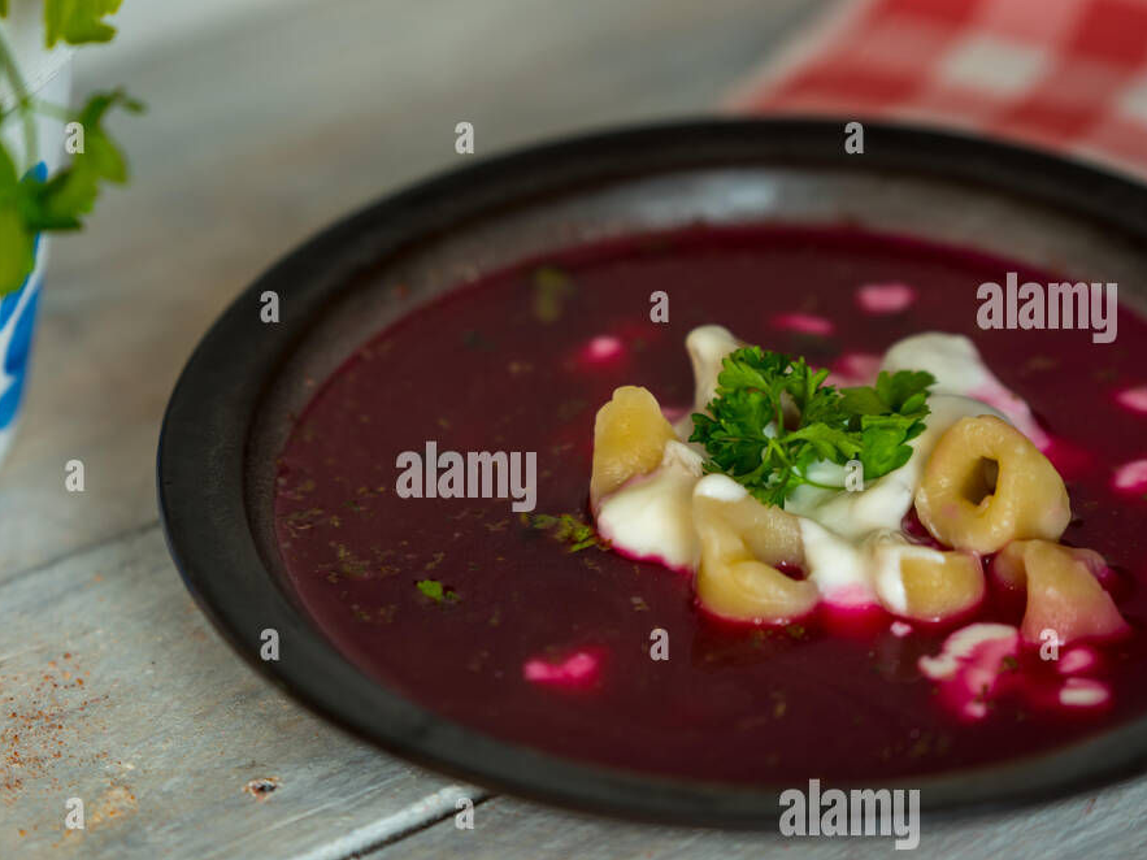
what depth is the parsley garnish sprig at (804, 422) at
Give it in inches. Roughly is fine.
21 inches.

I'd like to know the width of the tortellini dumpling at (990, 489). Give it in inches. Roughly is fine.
1 inch.

